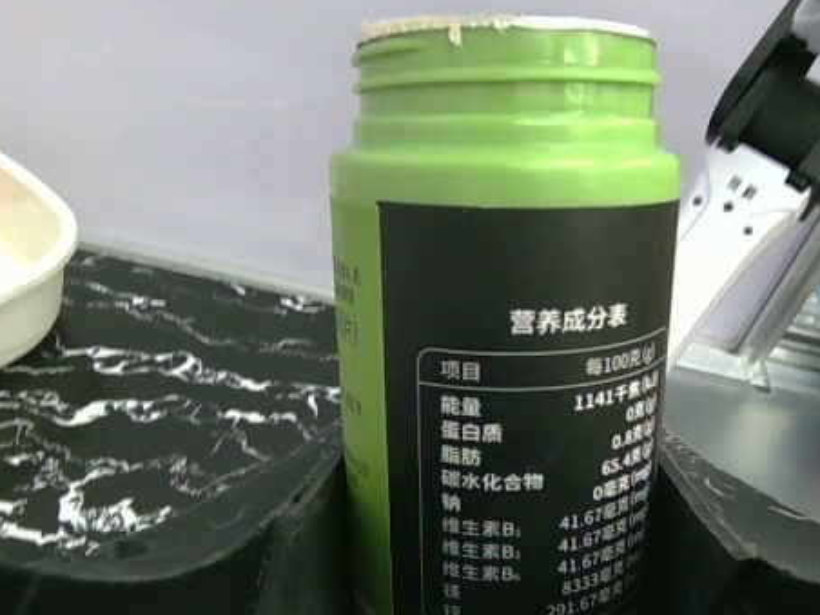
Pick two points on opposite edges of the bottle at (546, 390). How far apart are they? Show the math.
True size ≈ 4.5 cm
Edge pixels: (343, 390), (661, 390)
Size in the image = 661 - 343 = 318 px
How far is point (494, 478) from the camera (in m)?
0.090
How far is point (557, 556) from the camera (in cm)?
9.4
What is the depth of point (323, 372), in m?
0.597
